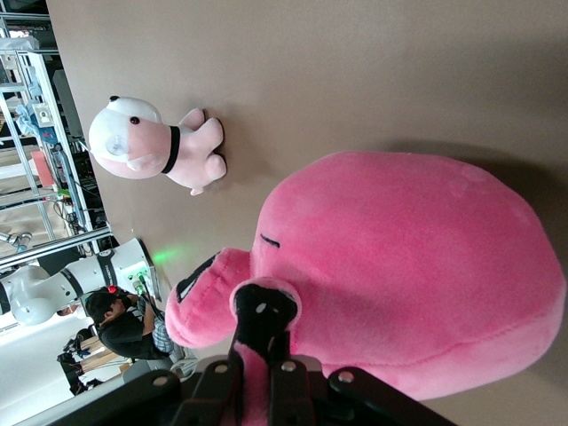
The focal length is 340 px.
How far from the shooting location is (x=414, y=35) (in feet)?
0.819

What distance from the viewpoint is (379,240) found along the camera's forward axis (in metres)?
0.159

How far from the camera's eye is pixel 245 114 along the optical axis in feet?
1.495

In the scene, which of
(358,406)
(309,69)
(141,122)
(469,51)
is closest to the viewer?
(358,406)

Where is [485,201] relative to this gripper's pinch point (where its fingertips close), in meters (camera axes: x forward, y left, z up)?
(0.004, -0.109, 0.066)

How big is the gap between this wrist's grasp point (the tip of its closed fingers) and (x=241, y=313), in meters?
0.034

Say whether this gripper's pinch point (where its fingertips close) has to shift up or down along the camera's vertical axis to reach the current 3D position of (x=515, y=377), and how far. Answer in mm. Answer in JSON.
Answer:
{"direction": "down", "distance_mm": 67}

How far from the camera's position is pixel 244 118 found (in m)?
0.460

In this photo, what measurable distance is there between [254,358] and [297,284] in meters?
0.046

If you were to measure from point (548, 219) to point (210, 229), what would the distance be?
1.809ft

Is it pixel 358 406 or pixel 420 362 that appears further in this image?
pixel 420 362

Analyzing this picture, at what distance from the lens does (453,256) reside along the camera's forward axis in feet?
0.504

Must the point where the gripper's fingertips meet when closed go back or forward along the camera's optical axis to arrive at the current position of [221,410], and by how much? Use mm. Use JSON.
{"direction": "back", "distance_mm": 75}

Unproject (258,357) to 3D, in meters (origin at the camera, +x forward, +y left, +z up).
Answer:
(0.124, 0.010, -0.052)

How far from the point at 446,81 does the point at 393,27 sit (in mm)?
61

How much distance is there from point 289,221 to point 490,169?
0.156 metres

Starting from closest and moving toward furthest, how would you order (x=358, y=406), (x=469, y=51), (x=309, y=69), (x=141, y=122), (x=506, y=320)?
1. (x=358, y=406)
2. (x=506, y=320)
3. (x=469, y=51)
4. (x=309, y=69)
5. (x=141, y=122)

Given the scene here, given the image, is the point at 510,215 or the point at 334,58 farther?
the point at 334,58

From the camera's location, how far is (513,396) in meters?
0.270

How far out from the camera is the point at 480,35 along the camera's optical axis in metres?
0.217

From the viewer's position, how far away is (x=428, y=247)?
6.14 inches

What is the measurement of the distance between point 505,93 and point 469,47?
0.128ft

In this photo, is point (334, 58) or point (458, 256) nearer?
point (458, 256)

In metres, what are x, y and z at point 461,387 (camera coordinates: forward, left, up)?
(0.165, -0.085, -0.084)

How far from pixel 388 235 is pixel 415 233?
0.50 inches

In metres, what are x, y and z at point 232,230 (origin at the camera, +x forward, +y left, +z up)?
(0.592, 0.093, -0.027)

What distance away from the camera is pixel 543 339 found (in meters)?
0.159
